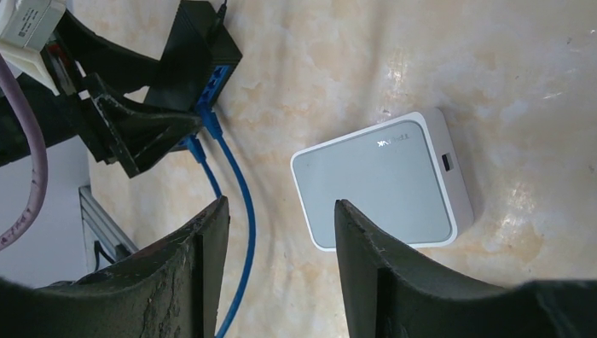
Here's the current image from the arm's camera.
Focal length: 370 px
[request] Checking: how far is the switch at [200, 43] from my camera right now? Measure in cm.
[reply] 29.1 cm
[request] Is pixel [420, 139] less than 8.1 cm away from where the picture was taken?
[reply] no
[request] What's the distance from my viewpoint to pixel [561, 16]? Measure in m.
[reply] 0.152 m
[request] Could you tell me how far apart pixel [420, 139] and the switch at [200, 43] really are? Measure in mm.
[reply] 195 mm
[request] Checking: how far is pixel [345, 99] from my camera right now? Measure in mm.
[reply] 238 mm
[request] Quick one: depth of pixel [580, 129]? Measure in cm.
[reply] 15.6 cm
